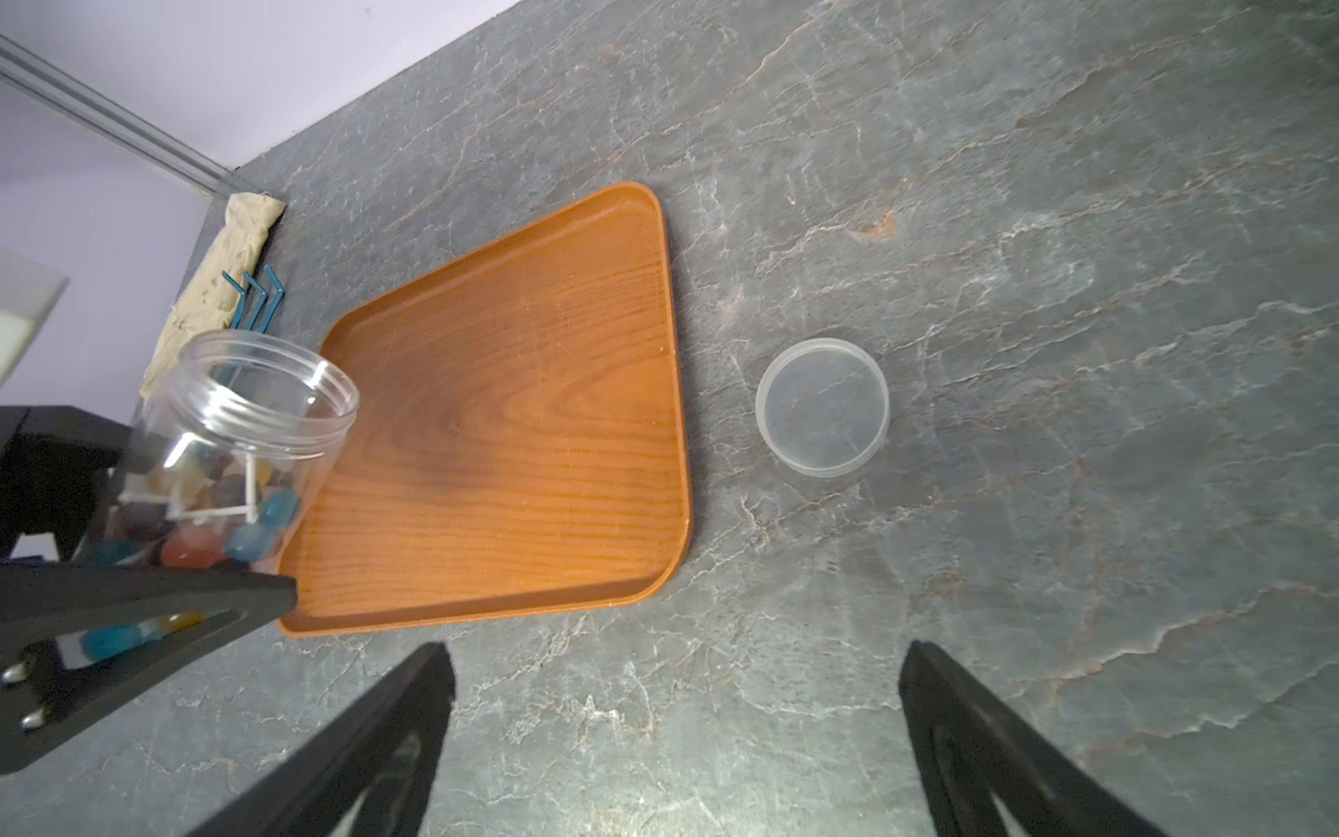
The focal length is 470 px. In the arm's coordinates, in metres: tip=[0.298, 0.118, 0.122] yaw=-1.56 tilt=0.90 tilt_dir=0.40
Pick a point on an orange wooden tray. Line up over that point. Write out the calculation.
Orange wooden tray: pixel (508, 436)
Where the gripper would land: (792, 634)
Error right in the image ≈ -0.158 m
Error up in the image ≈ 0.094 m
Image right, in the arm's axes = (cos(yaw), sin(yaw)) = (cos(-1.56), sin(-1.56)) = (0.011, -1.000)
Image up, in the arm's axes = (-sin(yaw), cos(yaw)) = (1.000, 0.011)
Move = error right × image right + error up × image up = -0.158 × (0.011, -1.000) + 0.094 × (1.000, 0.011) = (0.092, 0.159) m
Target = tip + move = (0.298, 0.118) + (0.092, 0.159) = (0.390, 0.277) m
Length of the move = √(0.092² + 0.159²) = 0.184 m
Lined up already (within 0.02 m)? 0.184 ≥ 0.02, so no
